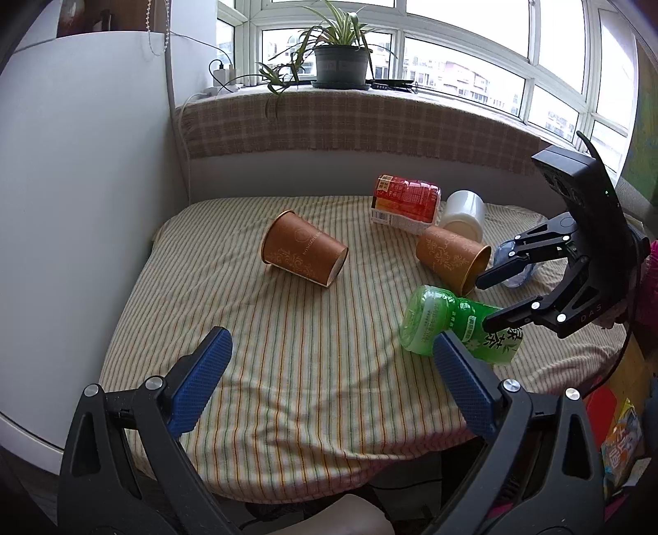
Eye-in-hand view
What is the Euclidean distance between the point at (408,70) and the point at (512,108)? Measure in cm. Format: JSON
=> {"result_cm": 71.8}
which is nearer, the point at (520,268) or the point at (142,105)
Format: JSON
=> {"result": "point at (520,268)"}
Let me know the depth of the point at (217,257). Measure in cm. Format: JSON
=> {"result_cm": 32.7}
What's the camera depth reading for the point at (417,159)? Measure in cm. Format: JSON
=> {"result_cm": 52.0}
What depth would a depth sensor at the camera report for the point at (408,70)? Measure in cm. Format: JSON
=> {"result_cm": 95.3}
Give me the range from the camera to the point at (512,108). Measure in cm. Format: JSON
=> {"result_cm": 102.2}
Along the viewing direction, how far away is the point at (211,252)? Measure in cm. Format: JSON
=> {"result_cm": 33.5}
